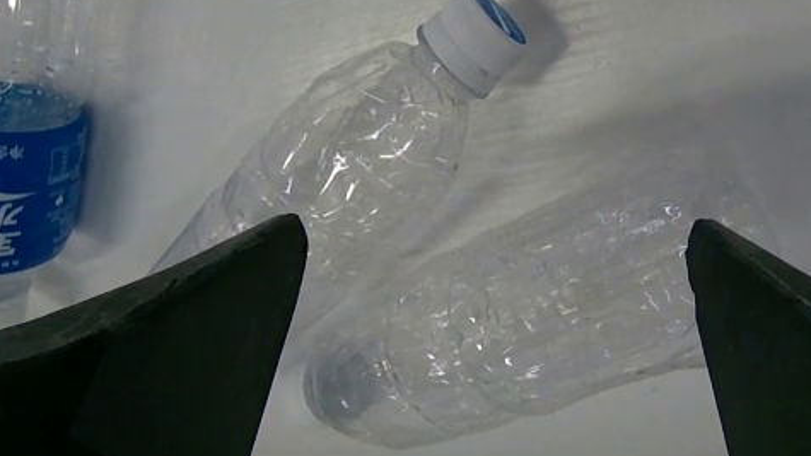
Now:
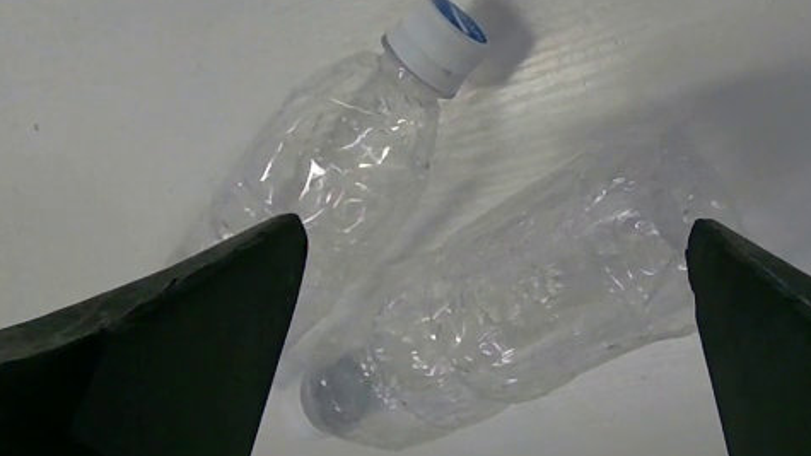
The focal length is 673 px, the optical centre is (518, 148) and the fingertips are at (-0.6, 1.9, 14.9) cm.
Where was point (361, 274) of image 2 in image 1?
[375, 267]
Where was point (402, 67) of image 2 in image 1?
[436, 62]
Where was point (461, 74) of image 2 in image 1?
[498, 75]
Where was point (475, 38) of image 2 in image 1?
[515, 38]
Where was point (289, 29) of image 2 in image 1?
[317, 12]
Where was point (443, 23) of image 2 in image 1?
[484, 20]
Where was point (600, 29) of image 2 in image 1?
[640, 36]
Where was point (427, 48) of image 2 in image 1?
[465, 46]
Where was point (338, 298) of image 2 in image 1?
[349, 290]
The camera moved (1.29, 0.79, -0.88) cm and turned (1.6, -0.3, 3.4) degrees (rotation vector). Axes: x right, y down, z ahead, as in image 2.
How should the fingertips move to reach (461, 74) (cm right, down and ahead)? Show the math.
Same point in image 1: (498, 75)
Lens distortion: small
Corrected for the turn = (498, 75) rotated by (-1.6, 0.3, -3.4) degrees = (498, 95)
Disparity in x = 498 - 461 = 37 px
Pixels from centre = 498 - 518 = -20 px
Depth = (focal length · move right - pixels from centre · move ahead) / disparity = (673 · 1.29 - (-20) · (-0.88)) / 37 = (868.17 - 17.6) / 37 = 850.57 / 37 = 23.0 cm
Right of the camera = (x - centre x) · depth / focal length = (461 - 518) · 23.0 / 673 = -1.9 cm
Down from the camera = (y - centre y) · depth / focal length = (74 - 148) · 23.0 / 673 = -2.5 cm
From the fingertips = (right, down, depth) - fingertips = (-1.9, -2.5, 23.0) - (-0.6, 1.9, 14.9) = (-1.3, -4.4, 8.1) cm
Between the fingers? no
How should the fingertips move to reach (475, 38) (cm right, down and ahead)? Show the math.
Same point in image 1: (515, 38)
Lens distortion: small
Corrected for the turn = (515, 38) rotated by (-1.6, 0.3, -3.4) degrees = (513, 57)
Disparity in x = 513 - 475 = 38 px
Pixels from centre = 513 - 518 = -5 px
Depth = (focal length · move right - pixels from centre · move ahead) / disparity = (673 · 1.29 - (-5) · (-0.88)) / 38 = (868.17 - 4.4) / 38 = 863.77 / 38 = 22.7 cm
Right of the camera = (x - centre x) · depth / focal length = (475 - 518) · 22.7 / 673 = -1.5 cm
Down from the camera = (y - centre y) · depth / focal length = (38 - 148) · 22.7 / 673 = -3.7 cm
From the fingertips = (right, down, depth) - fingertips = (-1.5, -3.7, 22.7) - (-0.6, 1.9, 14.9) = (-0.9, -5.6, 7.8) cm
Between the fingers? no
